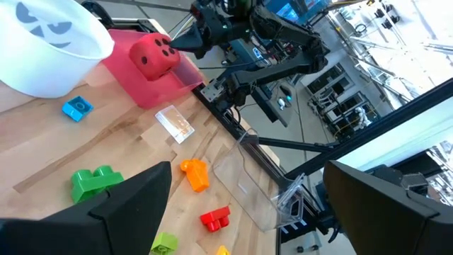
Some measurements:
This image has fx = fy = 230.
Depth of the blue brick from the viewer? 15.1 inches.
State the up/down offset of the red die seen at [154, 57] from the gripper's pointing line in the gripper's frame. Up 1.3 inches.
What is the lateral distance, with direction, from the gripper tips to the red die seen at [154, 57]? Left 6.6 inches.
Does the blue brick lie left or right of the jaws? Left.
